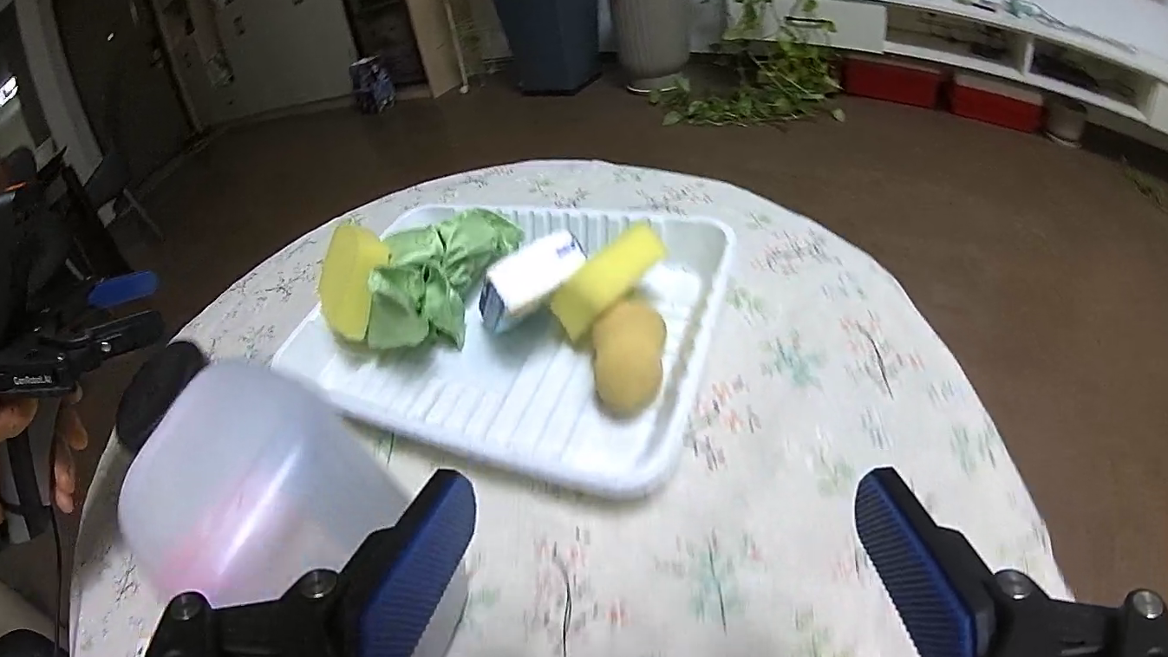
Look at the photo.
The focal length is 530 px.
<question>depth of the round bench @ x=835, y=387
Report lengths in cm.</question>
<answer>26.9 centimeters</answer>
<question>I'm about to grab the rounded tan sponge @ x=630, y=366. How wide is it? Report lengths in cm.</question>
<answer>3.5 centimeters</answer>
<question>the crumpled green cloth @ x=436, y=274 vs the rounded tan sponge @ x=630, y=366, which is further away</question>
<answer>the crumpled green cloth</answer>
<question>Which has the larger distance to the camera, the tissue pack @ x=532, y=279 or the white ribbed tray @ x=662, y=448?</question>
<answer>the tissue pack</answer>
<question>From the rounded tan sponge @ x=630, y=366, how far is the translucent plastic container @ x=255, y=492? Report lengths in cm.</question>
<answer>17.6 centimeters</answer>
